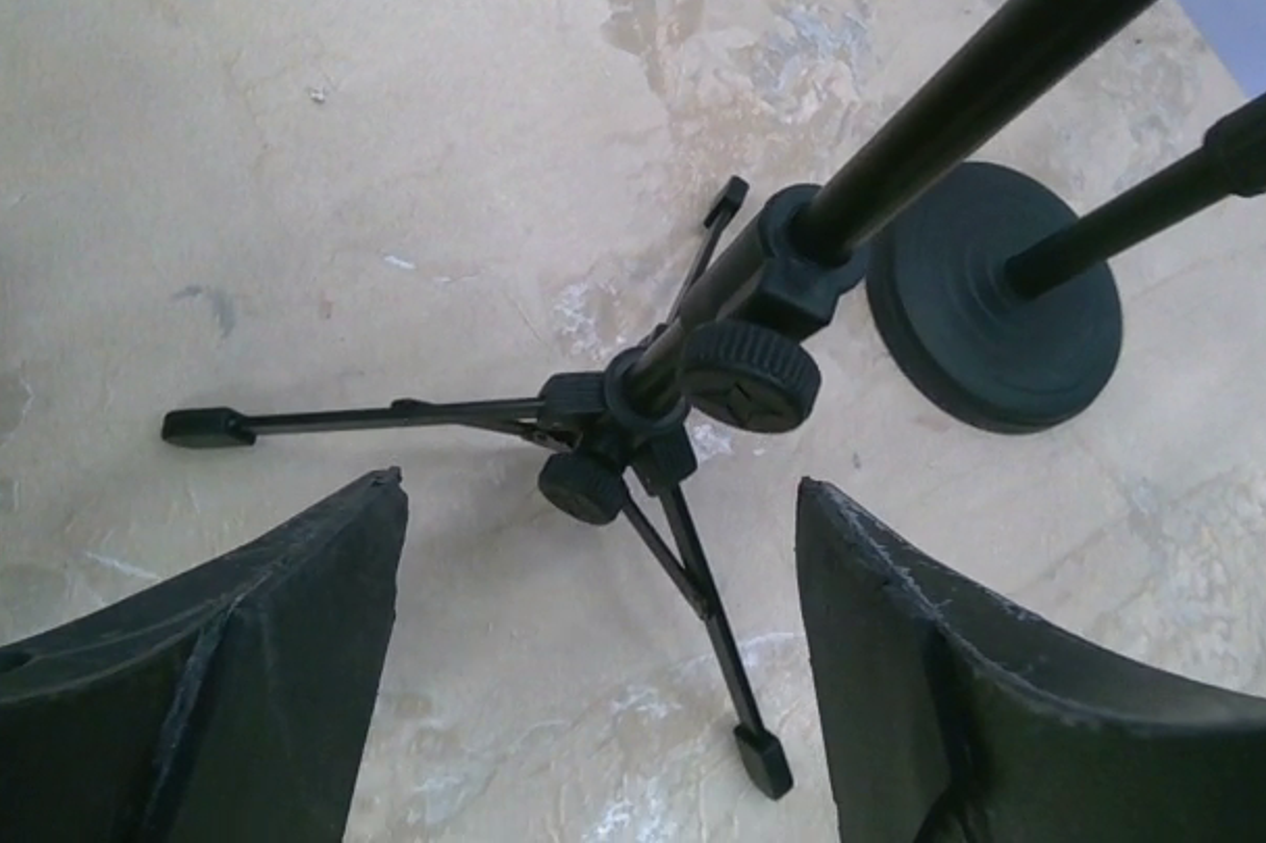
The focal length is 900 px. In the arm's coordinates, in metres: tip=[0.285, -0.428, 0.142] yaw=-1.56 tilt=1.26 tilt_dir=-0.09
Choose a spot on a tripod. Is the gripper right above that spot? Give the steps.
Tripod: pixel (723, 365)
Spot straight below the gripper: (489, 596)
Error right in the image ≈ 0.011 m
Error up in the image ≈ 0.015 m
Image right, in the arm's axes = (cos(yaw), sin(yaw)) = (cos(-1.56), sin(-1.56)) = (0.011, -1.000)
Image up, in the arm's axes = (-sin(yaw), cos(yaw)) = (1.000, 0.011)
Move = error right × image right + error up × image up = 0.011 × (0.011, -1.000) + 0.015 × (1.000, 0.011) = (0.015, -0.011) m
Target = tip + move = (0.285, -0.428) + (0.015, -0.011) = (0.300, -0.439) m
Distance to move = √(0.015² + (-0.011)²) = 0.019 m
Lined up (within 0.02 m)? 0.019 < 0.02, so yes
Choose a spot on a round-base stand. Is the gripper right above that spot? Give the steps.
Round-base stand: pixel (1006, 354)
Spot straight below the gripper: (489, 596)
Error right in the image ≈ 0.179 m
Error up in the image ≈ 0.092 m
Image right, in the arm's axes = (cos(yaw), sin(yaw)) = (cos(-1.56), sin(-1.56)) = (0.011, -1.000)
Image up, in the arm's axes = (-sin(yaw), cos(yaw)) = (1.000, 0.011)
Move = error right × image right + error up × image up = 0.179 × (0.011, -1.000) + 0.092 × (1.000, 0.011) = (0.094, -0.178) m
Target = tip + move = (0.285, -0.428) + (0.094, -0.178) = (0.379, -0.606) m
Distance to move = √(0.094² + (-0.178)²) = 0.201 m
Lined up (within 0.02 m)? 0.201 ≥ 0.02, so no
